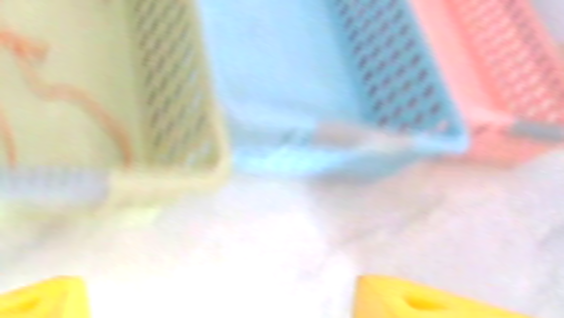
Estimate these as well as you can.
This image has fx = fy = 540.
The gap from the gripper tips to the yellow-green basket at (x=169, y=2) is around twenty-six centimetres.
